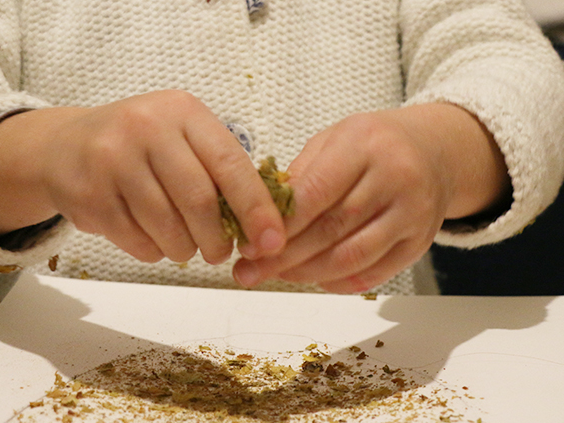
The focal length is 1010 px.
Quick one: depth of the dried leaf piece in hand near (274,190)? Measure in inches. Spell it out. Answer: fourteen inches
